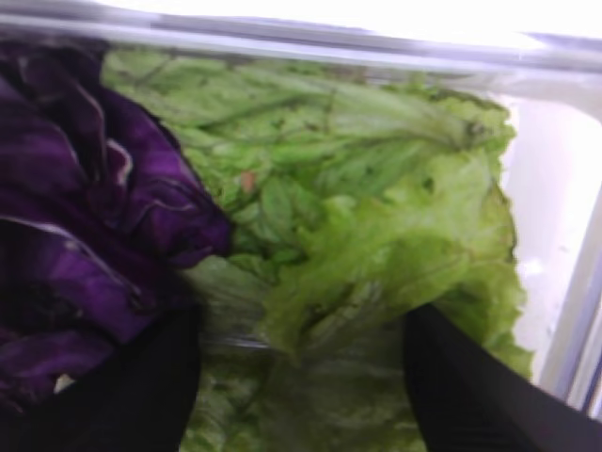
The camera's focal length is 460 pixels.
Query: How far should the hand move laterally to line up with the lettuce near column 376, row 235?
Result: Right by 1.4 cm.
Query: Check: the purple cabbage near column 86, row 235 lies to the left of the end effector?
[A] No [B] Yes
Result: [B] Yes
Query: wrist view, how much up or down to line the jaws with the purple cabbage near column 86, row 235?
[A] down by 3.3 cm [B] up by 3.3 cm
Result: [B] up by 3.3 cm
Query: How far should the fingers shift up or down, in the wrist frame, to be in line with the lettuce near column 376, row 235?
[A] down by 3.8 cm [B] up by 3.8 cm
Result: [B] up by 3.8 cm
